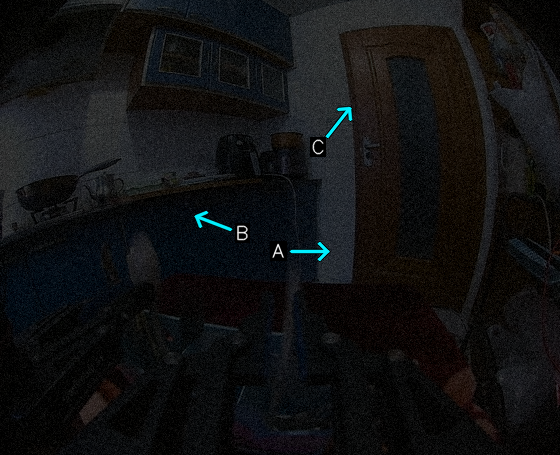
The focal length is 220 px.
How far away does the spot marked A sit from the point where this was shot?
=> Around 157.1 centimeters.
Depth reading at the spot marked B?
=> Depth: 76.9 centimeters.
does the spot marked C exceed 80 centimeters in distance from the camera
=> Yep
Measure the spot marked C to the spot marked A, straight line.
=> Close to 103.7 centimeters.
